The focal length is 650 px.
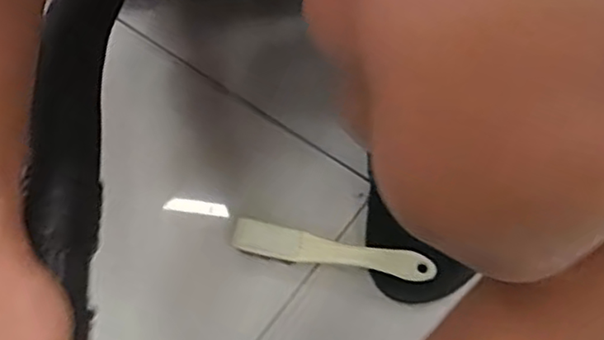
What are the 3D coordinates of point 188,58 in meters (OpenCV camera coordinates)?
(-0.115, -0.113, 0.655)

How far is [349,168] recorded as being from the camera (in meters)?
0.602

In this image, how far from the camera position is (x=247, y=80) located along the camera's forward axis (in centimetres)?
64.4

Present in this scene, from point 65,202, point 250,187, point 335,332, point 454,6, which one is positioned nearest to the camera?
point 454,6

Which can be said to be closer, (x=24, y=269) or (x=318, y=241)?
(x=24, y=269)

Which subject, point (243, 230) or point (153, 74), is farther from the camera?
point (153, 74)

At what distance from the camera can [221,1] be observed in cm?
69.4

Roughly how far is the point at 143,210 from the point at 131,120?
3.90 inches

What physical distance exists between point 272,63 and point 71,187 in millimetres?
289

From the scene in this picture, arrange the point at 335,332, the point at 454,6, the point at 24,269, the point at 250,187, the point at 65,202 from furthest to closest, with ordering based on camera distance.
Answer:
1. the point at 250,187
2. the point at 335,332
3. the point at 65,202
4. the point at 24,269
5. the point at 454,6

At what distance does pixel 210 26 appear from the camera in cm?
67.5

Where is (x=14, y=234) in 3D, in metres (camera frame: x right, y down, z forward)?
(-0.154, 0.035, 0.347)

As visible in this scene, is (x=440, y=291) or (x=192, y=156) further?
(x=192, y=156)

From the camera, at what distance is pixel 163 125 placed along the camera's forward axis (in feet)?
2.058

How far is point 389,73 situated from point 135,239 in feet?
1.431

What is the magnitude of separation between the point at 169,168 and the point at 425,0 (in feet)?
1.533

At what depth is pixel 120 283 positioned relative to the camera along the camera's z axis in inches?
21.46

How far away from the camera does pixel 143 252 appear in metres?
0.563

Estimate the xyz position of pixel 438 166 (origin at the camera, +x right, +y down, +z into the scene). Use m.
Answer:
(0.039, -0.001, 0.186)

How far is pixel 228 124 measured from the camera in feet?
2.062

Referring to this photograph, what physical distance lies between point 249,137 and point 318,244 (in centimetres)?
14.5

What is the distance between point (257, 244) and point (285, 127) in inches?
5.39

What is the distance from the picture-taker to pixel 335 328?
52.3 cm
